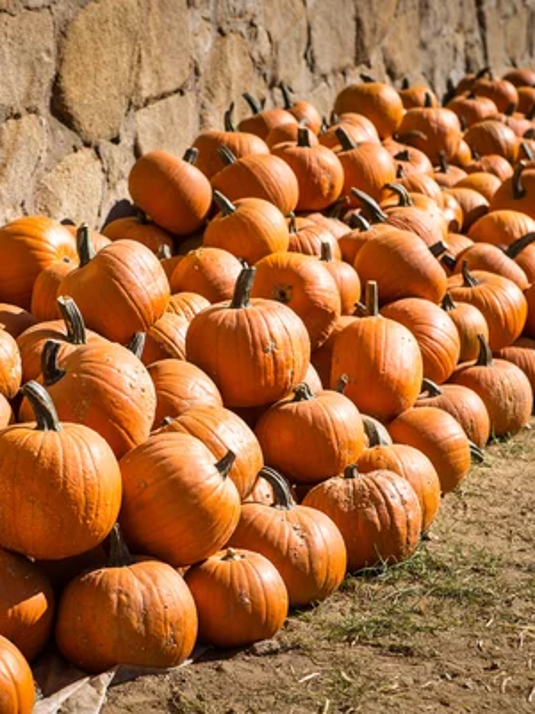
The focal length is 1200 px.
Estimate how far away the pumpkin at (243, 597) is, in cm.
343.8
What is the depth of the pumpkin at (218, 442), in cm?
374.2
